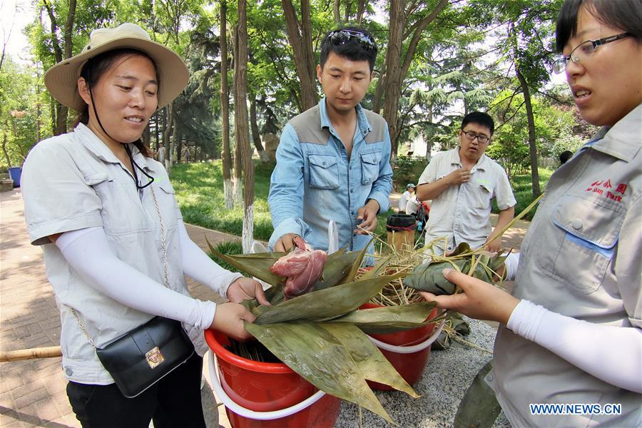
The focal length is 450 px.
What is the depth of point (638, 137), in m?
0.71
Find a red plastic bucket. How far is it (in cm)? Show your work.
Location: (405, 360)
Edge pixels: (392, 389), (435, 307)
Apparent span = √((435 - 392)² + (389 - 307)²) = 93 px
Actual span ≈ 20.3 cm
Depth = focal length × actual span / apparent span = 450 × 20.3 / 93 = 98.2 cm
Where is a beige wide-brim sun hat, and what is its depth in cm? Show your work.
Location: (112, 41)
Edge pixels: (45, 74), (182, 58)
Apparent span = √((182 - 45)² + (74 - 58)²) = 138 px
Actual span ≈ 31.2 cm
Depth = focal length × actual span / apparent span = 450 × 31.2 / 138 = 101.7 cm
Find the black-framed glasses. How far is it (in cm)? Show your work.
Location: (583, 51)
Edge pixels: (553, 67), (630, 33)
Apparent span = √((630 - 553)² + (67 - 33)²) = 84 px
Actual span ≈ 14.0 cm
Depth = focal length × actual span / apparent span = 450 × 14.0 / 84 = 75.0 cm
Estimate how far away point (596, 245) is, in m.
0.74
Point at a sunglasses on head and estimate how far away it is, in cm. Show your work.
Location: (349, 36)
Edge pixels: (327, 35), (376, 43)
Apparent span = √((376 - 327)² + (43 - 35)²) = 50 px
Actual span ≈ 14.4 cm
Depth = focal length × actual span / apparent span = 450 × 14.4 / 50 = 129.6 cm
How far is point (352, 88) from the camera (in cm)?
133.9
